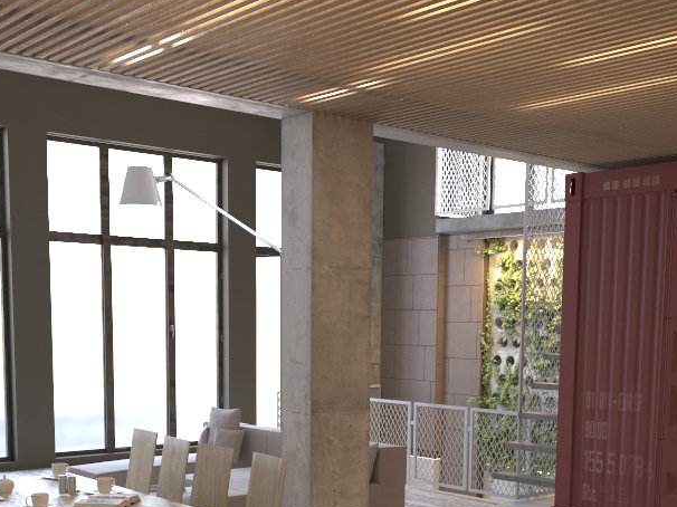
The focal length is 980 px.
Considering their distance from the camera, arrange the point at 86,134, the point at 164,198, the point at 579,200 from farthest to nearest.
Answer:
the point at 164,198 > the point at 86,134 > the point at 579,200

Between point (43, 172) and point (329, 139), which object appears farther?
point (43, 172)

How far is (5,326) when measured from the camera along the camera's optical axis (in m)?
12.5

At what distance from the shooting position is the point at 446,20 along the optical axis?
4.65 m

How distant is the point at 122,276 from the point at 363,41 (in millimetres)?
9277

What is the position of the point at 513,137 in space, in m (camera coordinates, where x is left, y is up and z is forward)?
(-1.27, 0.81, 7.36)

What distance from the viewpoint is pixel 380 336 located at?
48.3ft

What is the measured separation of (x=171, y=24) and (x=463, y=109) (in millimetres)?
2303

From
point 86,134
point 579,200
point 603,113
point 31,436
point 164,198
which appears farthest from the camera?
point 164,198

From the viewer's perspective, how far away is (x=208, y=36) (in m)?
4.96

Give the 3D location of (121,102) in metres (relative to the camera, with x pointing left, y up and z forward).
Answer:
(2.87, 1.94, 13.65)

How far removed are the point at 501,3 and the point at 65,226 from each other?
9.80m

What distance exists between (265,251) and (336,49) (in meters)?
10.1

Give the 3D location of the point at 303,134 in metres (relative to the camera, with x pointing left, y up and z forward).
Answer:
(0.23, 0.75, 6.63)

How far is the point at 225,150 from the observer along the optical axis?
14653 millimetres

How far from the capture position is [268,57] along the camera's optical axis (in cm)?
531

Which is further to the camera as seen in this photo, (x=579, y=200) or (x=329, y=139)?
(x=579, y=200)

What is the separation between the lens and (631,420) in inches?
313

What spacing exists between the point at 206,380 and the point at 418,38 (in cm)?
1018

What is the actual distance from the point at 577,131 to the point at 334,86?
2064 millimetres

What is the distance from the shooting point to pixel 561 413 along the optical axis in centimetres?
846

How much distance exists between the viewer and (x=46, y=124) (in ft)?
42.5

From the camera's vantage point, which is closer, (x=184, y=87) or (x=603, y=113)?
(x=184, y=87)
